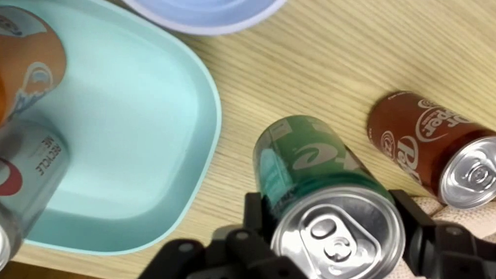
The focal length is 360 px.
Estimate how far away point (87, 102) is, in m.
0.264
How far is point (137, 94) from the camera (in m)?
0.268
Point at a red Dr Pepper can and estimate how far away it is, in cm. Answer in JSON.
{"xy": [451, 153], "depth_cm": 22.8}
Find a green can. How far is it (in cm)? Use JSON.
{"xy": [305, 161], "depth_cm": 15.4}
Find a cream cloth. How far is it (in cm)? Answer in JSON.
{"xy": [488, 220], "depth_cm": 35.9}
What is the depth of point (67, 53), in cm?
24.5
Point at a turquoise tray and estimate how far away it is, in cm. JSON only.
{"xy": [132, 106], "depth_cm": 27.2}
